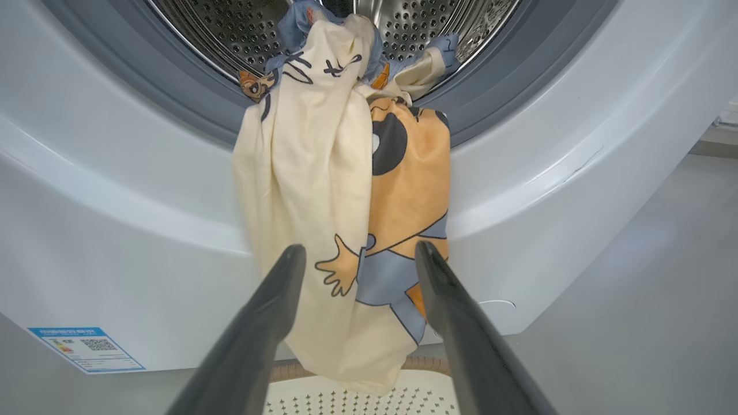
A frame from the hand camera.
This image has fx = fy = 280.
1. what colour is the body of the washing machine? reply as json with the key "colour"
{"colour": "white"}
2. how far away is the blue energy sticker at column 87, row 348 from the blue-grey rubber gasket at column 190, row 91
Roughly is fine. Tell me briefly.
Around 27 cm, point to point.
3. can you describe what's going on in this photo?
a printed cloth is hanging out of the opening of a white front-loading washing machine, with part of it still inside the metal drum. two dark gripper fingers reach in from the bottom on either side of it, and a light-coloured basket with holes sits below. the floor around is plain grey.
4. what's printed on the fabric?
it has a cartoon print with dark outlines, including a little orange hand with spread fingers.
